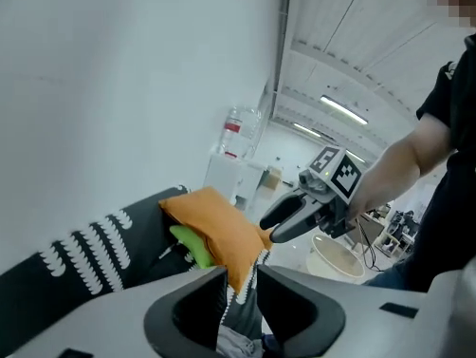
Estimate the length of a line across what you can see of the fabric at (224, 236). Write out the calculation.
Physical size ≈ 44.8 cm
Endpoints: (187, 194), (251, 266)
Apparent size = √((251 − 187)² + (266 − 194)²) = 96 px
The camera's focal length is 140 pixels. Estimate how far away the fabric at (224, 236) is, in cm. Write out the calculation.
Distance = focal length × physical size ÷ apparent size = 140 × 44.8 ÷ 96 = 65.3 cm
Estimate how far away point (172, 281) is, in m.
0.073
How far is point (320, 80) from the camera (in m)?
2.250
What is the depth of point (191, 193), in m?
0.695
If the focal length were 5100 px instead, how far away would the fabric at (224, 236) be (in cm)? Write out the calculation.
Distance = focal length × physical size ÷ apparent size = 5100 × 44.8 ÷ 96 = 2380.0 cm
